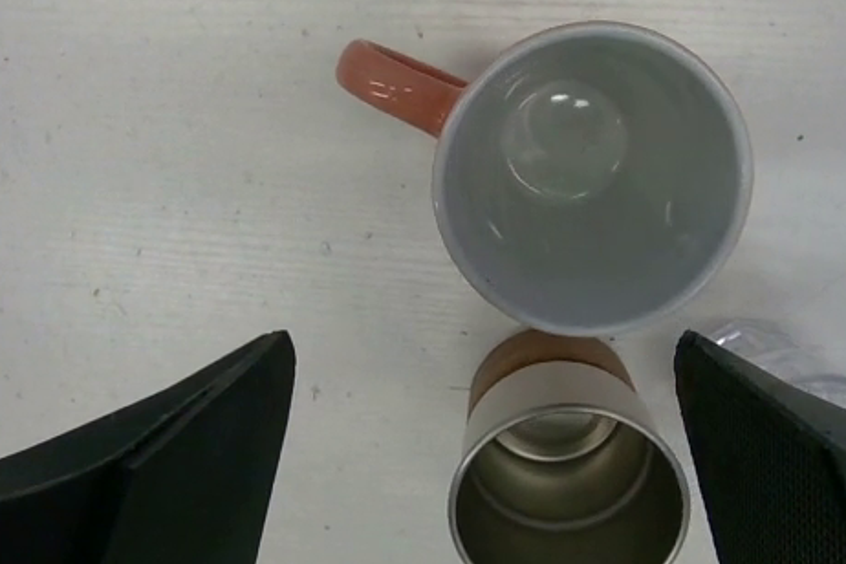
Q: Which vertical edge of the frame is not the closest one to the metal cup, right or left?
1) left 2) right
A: 1
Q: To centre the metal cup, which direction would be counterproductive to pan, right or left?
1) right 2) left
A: 2
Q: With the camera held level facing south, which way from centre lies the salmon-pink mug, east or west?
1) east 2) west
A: 2
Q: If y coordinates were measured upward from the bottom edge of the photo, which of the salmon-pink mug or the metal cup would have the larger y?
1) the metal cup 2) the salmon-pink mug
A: 2
